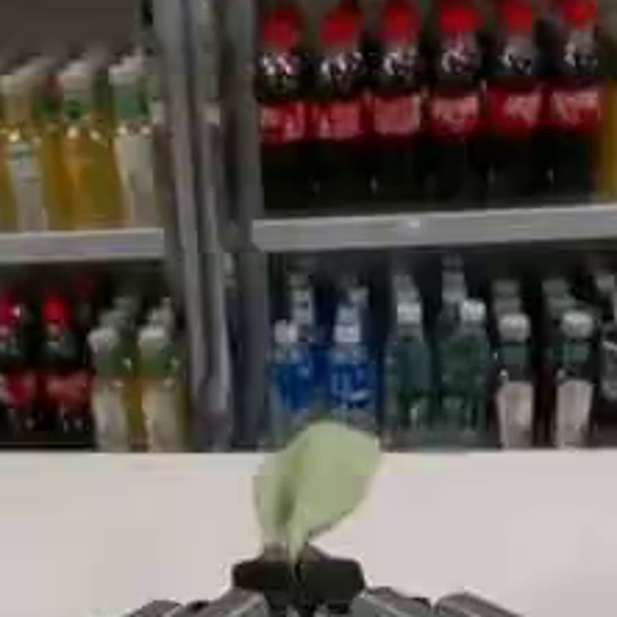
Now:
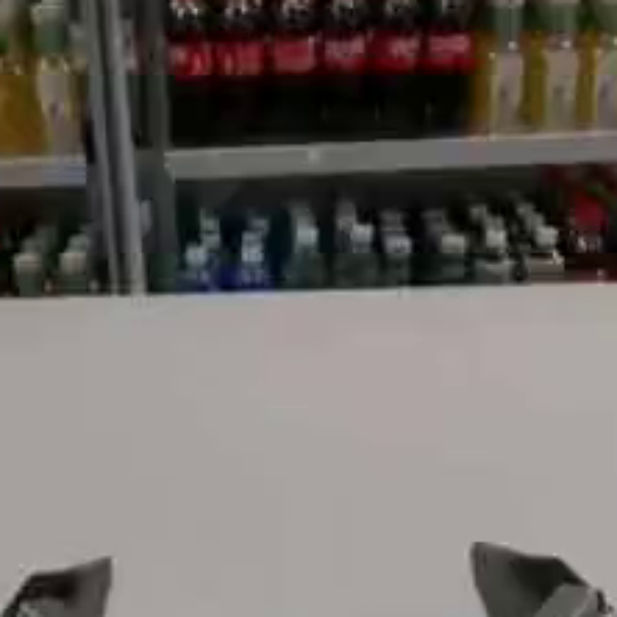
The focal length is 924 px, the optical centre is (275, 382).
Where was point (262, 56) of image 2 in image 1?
[361, 117]
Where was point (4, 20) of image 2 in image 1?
[82, 83]
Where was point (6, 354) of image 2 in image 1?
[22, 541]
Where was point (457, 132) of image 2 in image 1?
[583, 199]
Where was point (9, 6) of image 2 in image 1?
[88, 68]
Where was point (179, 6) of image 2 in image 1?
[270, 64]
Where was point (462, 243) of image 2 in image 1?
[587, 321]
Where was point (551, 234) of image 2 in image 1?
out of view
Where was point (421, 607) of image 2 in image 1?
out of view
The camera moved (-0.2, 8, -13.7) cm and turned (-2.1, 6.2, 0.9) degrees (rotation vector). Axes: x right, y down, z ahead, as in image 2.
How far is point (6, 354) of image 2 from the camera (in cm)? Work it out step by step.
In image 1: (22, 541)
Lens distortion: small
Without the rotation = (22, 541) rotated by (2.1, -6.2, -0.9) degrees = (-85, 516)
Parallax in y = 516 - 354 = 162 px
Pixels from centre = 516 - 382 = 134 px
Depth = (focal length * move down - pixels from centre * move ahead) / parallax = (924 * 8 - 134 * (-13.7)) / 162 = (7392 - (-1835.8)) / 162 = 9227.8 / 162 = 57.0 cm
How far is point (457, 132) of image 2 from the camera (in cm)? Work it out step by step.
In image 1: (583, 199)
Lens distortion: small
Without the rotation = (583, 199) rotated by (2.1, -6.2, -0.9) degrees = (474, 165)
Parallax in y = 165 - 132 = 33 px
Pixels from centre = 165 - 382 = -217 px
Depth = (focal length * move down - pixels from centre * move ahead) / parallax = (924 * 8 - (-217) * (-13.7)) / 33 = (7392 - 2972.9) / 33 = 4419.1 / 33 = 133.9 cm
